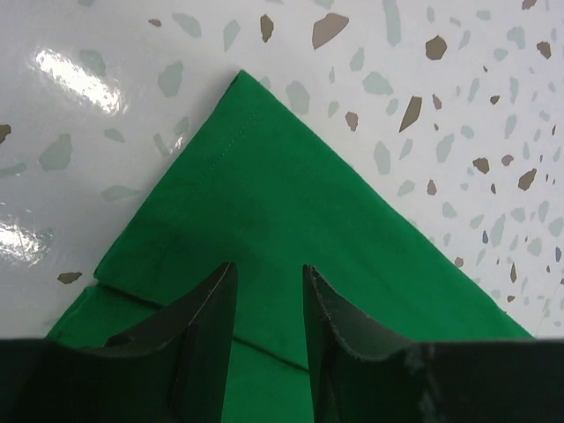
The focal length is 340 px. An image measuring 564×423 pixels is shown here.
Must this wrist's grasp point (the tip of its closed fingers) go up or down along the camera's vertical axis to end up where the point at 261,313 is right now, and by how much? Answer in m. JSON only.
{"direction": "down", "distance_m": 0.028}

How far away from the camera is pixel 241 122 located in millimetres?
164

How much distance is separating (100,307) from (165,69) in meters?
0.11

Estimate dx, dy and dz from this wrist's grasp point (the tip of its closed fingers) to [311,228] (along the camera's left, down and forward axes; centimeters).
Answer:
(-2.1, -1.7, 4.2)

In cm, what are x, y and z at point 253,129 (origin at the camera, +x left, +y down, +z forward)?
(1.7, -4.1, 16.7)

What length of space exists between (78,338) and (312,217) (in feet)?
0.41

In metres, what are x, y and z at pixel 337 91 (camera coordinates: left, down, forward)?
(-0.028, -0.068, 0.191)

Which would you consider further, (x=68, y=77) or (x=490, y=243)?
(x=490, y=243)

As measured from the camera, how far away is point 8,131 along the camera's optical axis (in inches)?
5.19

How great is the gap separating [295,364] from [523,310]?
229 mm

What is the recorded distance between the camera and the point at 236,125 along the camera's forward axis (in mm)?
163

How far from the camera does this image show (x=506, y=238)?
27.5 cm

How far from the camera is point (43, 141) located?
13.7 centimetres

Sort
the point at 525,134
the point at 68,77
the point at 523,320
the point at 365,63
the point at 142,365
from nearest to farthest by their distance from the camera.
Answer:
the point at 142,365 < the point at 68,77 < the point at 365,63 < the point at 525,134 < the point at 523,320

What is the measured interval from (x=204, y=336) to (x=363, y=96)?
0.16 meters

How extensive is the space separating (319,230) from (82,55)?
136mm

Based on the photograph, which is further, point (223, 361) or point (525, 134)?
point (525, 134)

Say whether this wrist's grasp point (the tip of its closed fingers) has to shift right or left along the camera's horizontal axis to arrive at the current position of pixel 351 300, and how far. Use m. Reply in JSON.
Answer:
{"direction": "right", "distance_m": 0.047}

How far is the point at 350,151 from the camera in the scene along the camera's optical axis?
200 mm

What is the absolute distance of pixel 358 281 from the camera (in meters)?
0.21

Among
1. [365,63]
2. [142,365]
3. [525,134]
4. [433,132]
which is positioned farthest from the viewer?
[525,134]

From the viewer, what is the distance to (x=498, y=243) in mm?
272

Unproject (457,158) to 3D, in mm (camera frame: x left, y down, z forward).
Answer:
(-119, -39, 238)

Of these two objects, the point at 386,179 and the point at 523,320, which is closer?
the point at 386,179

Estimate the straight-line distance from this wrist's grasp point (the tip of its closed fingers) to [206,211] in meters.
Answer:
0.04

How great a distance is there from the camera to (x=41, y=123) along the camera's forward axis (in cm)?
13.6

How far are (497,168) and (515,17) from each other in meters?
0.11
